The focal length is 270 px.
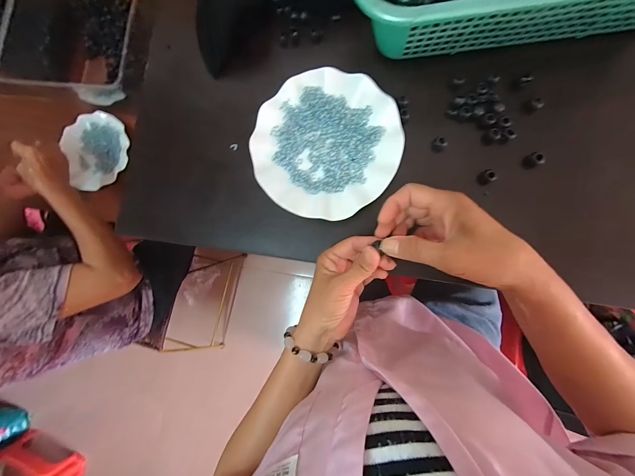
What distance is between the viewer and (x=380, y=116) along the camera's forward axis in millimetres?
335

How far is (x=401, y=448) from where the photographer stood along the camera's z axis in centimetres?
17.3

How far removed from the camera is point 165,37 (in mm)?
397

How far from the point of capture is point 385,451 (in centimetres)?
17.4

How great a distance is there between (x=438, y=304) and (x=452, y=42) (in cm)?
39.7

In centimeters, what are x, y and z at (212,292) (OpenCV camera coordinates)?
(-43.8, 22.8, 112.3)

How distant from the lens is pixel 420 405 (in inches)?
7.48

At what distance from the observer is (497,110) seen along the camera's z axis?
32.3cm

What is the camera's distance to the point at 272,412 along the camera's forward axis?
0.298 m

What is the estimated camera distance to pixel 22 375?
1.612 ft

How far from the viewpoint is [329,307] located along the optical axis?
0.275m

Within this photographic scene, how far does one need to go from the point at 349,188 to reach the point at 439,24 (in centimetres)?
19.3

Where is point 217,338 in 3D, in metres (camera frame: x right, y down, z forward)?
(-0.395, 0.397, 1.062)

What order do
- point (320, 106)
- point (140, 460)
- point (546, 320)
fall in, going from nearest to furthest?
1. point (546, 320)
2. point (320, 106)
3. point (140, 460)

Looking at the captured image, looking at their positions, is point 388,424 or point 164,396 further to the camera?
point 164,396

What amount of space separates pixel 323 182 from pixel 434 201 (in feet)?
0.487

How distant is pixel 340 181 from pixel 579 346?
277 millimetres

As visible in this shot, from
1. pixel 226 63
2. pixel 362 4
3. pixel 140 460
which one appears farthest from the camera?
pixel 140 460

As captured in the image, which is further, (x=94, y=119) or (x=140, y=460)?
(x=140, y=460)

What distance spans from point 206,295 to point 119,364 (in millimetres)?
773

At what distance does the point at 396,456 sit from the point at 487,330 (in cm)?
38.8

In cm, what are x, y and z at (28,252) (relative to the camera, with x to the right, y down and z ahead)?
(-60.2, 3.0, 56.1)

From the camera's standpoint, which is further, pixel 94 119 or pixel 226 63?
pixel 94 119
